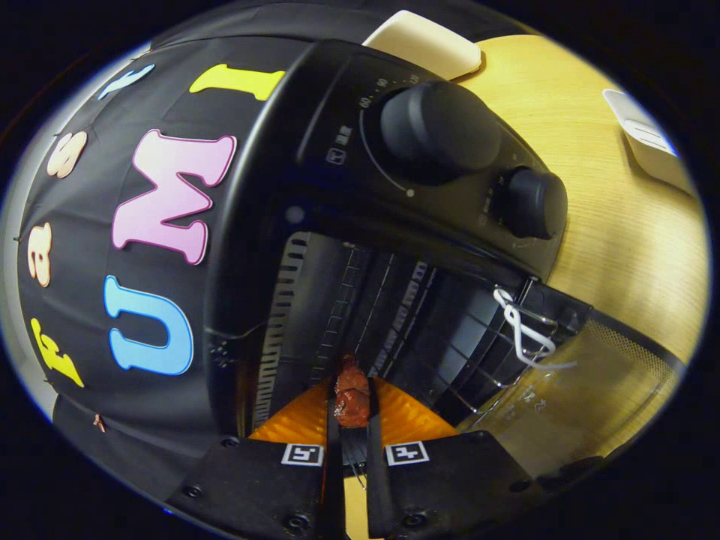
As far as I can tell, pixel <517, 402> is 138 mm from the camera.
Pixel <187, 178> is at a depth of 447 mm.
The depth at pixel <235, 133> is 461 mm.
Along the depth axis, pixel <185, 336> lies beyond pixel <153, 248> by 70 mm.
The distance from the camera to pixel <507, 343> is 146 mm.
